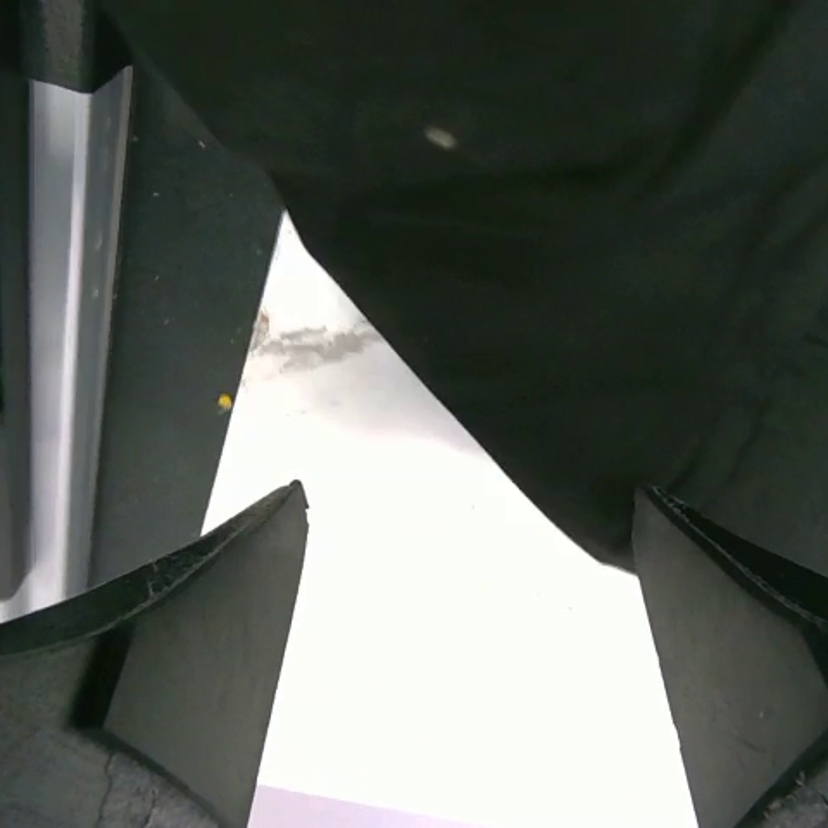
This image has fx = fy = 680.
From the fingertips, how far forward (along the gripper axis) is the small pale button at pixel (439, 137)?
A. 6.3 centimetres B. 9.5 centimetres C. 4.2 centimetres D. 2.8 centimetres
C

Exercise: find the lateral displacement from the fingertips to the small pale button at pixel (439, 137).
left 0.5 centimetres

